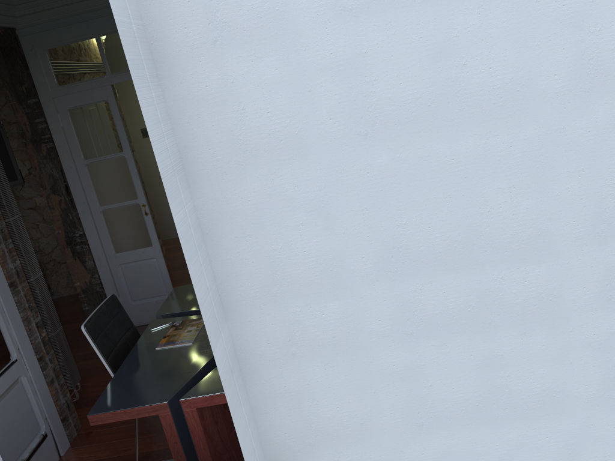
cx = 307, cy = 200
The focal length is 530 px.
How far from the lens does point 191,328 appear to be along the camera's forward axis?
3.14 meters

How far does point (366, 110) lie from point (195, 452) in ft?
6.39

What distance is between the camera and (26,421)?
310cm

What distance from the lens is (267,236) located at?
166 cm

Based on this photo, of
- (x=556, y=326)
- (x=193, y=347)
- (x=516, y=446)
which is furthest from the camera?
(x=193, y=347)

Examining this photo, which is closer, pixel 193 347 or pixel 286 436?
pixel 286 436

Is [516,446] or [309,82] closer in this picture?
[309,82]

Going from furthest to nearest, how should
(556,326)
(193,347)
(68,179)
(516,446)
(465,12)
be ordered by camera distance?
(68,179)
(193,347)
(516,446)
(556,326)
(465,12)

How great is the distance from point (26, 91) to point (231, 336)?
146 inches

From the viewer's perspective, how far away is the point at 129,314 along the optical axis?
497 cm

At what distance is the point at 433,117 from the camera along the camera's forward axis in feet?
5.08

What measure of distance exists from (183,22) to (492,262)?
1170 mm

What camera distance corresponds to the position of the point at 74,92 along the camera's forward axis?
175 inches

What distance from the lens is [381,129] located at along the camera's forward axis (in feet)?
5.13

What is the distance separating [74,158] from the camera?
460 cm

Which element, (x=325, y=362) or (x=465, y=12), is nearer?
(x=465, y=12)

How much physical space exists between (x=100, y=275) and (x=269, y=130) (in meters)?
3.86

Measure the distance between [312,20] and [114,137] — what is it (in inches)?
137

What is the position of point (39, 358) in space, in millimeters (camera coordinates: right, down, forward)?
(-1661, 978, 3293)

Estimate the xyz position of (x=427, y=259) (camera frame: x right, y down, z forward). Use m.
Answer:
(0.38, 0.18, 1.66)

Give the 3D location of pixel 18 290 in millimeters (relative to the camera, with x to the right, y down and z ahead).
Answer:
(-1755, 543, 3227)

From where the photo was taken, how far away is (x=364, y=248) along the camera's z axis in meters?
1.66

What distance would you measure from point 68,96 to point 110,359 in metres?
2.49
